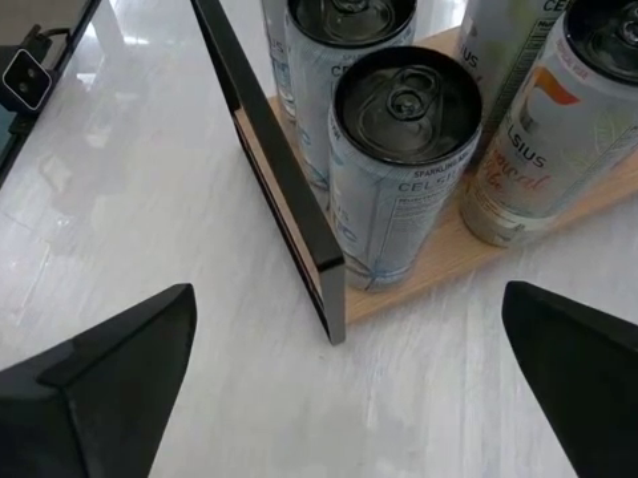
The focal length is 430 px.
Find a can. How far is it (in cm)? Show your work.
Pixel: (407, 106)
Endpoints: (331, 169), (463, 169)
Apparent span = 463 - 331 = 132 px
Real span ~ 5.1 cm
Depth = focal length * real span / apparent span = 430 * 5.1 / 132 = 16.6 cm
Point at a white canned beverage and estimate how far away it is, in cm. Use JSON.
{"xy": [628, 57], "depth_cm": 16.2}
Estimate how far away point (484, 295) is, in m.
0.33
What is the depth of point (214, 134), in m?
0.41
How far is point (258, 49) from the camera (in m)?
0.45
